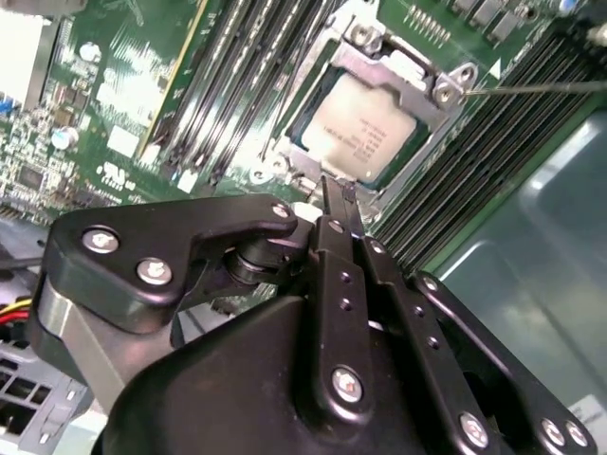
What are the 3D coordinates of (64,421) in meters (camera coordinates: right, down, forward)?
(-0.130, 0.107, 0.203)

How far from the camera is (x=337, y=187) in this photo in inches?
6.21

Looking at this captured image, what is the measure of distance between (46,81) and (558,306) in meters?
0.245

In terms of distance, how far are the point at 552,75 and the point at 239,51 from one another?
0.459 ft

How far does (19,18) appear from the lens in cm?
15.3

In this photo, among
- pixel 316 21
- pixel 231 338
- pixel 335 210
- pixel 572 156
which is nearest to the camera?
pixel 231 338

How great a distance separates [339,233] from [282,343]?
5.2 cm

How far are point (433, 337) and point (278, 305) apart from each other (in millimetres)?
37

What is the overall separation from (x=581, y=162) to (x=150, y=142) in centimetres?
19.9

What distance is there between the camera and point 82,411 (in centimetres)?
17.1

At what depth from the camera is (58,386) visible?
214 mm

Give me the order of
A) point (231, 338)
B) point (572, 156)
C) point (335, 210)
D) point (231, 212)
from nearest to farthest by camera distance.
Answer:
point (231, 338), point (231, 212), point (335, 210), point (572, 156)

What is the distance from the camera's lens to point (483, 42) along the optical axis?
0.532ft

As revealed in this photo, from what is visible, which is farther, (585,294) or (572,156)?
(572,156)

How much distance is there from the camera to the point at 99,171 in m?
0.195

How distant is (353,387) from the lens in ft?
0.207

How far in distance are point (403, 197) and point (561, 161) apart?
0.079 m

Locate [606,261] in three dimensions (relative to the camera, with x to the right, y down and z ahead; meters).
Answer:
(0.117, 0.014, 0.143)

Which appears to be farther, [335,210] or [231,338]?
[335,210]

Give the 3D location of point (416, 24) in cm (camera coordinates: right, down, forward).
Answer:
(4.9, -8.6, 15.9)

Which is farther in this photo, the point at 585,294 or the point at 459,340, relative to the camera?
the point at 585,294

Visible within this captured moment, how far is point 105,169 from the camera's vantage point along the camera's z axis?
195 mm

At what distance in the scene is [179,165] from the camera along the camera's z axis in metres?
0.180
